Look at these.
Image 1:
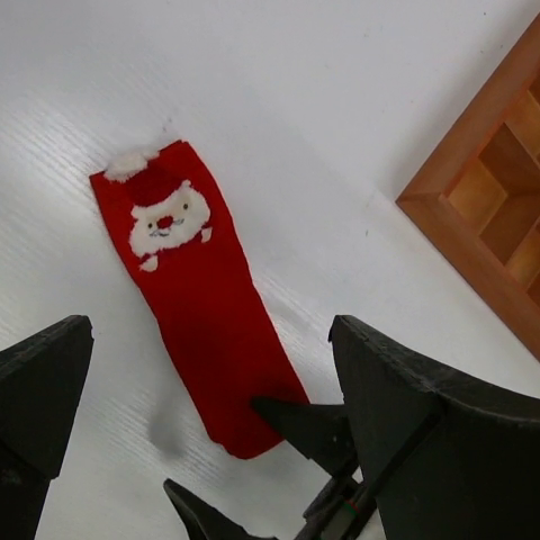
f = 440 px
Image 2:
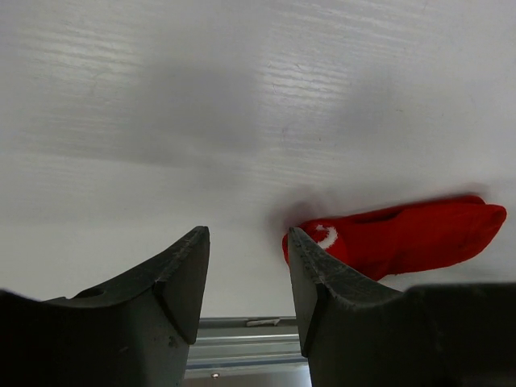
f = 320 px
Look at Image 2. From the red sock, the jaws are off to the left as seen in the photo.
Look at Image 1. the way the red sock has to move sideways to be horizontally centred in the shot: right.
